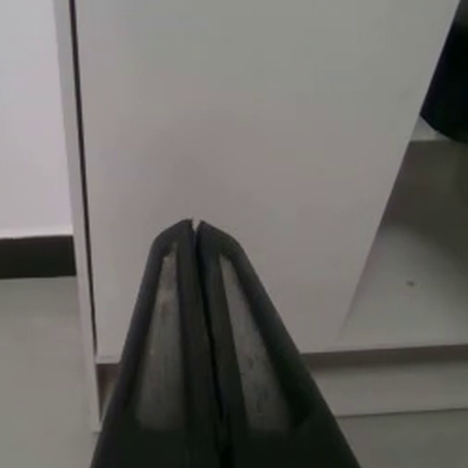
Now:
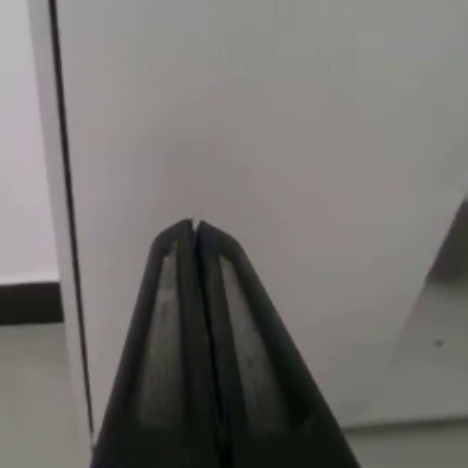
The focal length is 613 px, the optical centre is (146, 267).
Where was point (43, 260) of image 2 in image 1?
[58, 215]
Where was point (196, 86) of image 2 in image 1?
[191, 15]
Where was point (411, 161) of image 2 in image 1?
[370, 87]
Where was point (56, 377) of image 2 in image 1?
[64, 322]
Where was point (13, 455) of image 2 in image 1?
[25, 388]
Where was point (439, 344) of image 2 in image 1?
[411, 282]
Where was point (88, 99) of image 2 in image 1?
[103, 25]
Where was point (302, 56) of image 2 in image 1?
out of view
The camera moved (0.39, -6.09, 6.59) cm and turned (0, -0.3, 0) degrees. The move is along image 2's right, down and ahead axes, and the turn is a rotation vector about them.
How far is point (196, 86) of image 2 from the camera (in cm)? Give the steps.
In image 1: (191, 15)
Lens distortion: small
Corrected for the turn = (191, 15) rotated by (0, 0.3, 0) degrees = (194, 15)
Shift in y = 15 − 86 = -71 px
Pixels from centre = 15 − 267 = -252 px
Depth = (focal length × move down − pixels from centre × move ahead) ÷ shift = (613 × (-6.09) − (-252) × 6.59) ÷ (-71) = (-3733.17 − (-1660.68)) ÷ (-71) = -2072.49 ÷ (-71) = 29.2 cm
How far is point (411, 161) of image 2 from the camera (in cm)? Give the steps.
In image 1: (370, 87)
Lens distortion: small
Corrected for the turn = (370, 87) rotated by (0, 0.3, 0) degrees = (374, 87)
Shift in y = 87 − 161 = -74 px
Pixels from centre = 87 − 267 = -180 px
Depth = (focal length × move down − pixels from centre × move ahead) ÷ shift = (613 × (-6.09) − (-180) × 6.59) ÷ (-74) = (-3733.17 − (-1186.2)) ÷ (-74) = -2546.97 ÷ (-74) = 34.4 cm
